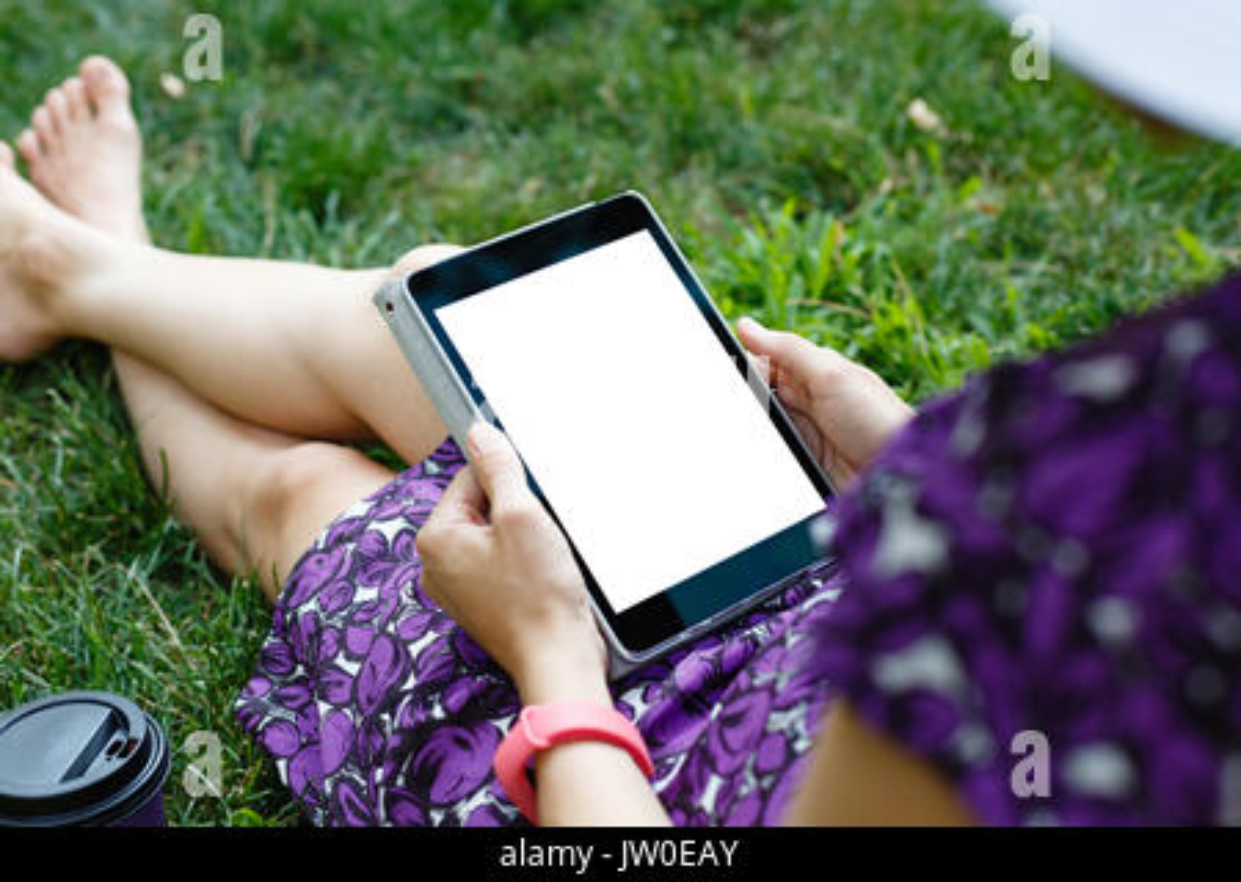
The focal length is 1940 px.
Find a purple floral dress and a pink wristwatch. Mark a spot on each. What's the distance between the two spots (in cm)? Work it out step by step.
Purple floral dress: pixel (453, 709), depth ~ 79.1 cm
Pink wristwatch: pixel (555, 734), depth ~ 71.8 cm
Offset in the image plane ~ 4.4 cm
Depth offset = 79.1 - 71.8 = 7.3 cm
Straight-line distance = sqrt(offset in the image plane**2 + depth offset**2) = sqrt(4.4**2 + 7.3**2) = 8.5 cm
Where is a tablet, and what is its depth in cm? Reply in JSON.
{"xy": [624, 414], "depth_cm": 84.5}
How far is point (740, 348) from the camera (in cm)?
86.8
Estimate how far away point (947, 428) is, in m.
0.554
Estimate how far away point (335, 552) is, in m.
0.898
